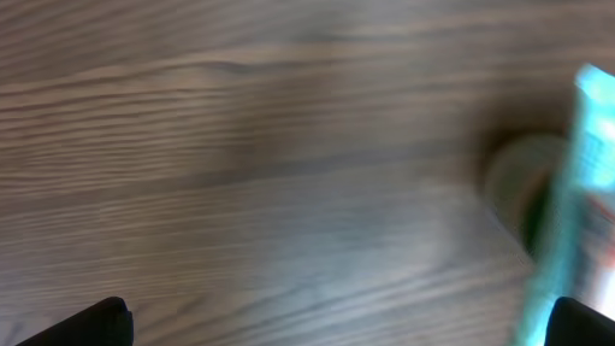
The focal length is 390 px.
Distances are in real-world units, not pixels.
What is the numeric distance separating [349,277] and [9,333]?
26.2cm

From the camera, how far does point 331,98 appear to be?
0.778ft

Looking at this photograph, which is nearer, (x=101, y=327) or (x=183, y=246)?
(x=101, y=327)

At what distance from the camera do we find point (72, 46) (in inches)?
9.34

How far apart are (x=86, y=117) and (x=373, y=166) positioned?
181 mm

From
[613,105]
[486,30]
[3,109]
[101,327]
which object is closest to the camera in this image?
[101,327]

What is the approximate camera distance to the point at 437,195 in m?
0.252

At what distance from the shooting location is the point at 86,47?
237mm

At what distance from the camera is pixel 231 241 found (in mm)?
271

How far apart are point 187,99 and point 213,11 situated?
53 mm

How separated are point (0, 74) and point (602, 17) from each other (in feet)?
1.161

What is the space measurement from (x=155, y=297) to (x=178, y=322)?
26 mm

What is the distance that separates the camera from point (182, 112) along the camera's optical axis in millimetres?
246

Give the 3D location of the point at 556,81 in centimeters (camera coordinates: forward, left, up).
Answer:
(22.6, -15.0, 5.5)

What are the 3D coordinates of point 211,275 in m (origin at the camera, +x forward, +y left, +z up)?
(0.280, 0.068, -0.073)

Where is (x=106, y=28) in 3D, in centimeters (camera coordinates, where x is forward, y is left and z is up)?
(23.3, 11.5, 8.3)

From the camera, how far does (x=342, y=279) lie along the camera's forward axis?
0.904ft

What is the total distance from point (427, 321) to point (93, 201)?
0.249 metres

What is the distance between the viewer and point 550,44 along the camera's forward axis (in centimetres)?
21.9

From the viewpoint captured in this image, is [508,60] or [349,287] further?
[349,287]

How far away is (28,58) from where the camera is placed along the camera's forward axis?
241 mm

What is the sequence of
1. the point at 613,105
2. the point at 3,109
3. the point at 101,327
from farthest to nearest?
the point at 3,109 > the point at 613,105 > the point at 101,327

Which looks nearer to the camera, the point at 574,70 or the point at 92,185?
the point at 574,70
